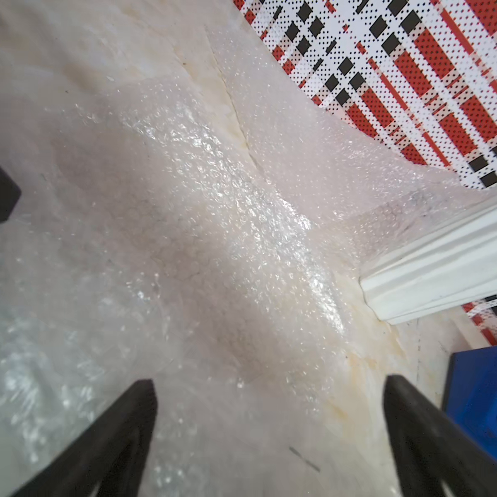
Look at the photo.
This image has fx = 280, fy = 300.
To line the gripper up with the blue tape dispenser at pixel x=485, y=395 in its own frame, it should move 25.3 centimeters to the right and 20.2 centimeters down.
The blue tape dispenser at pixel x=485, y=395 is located 35.9 centimeters from the end effector's fingertips.
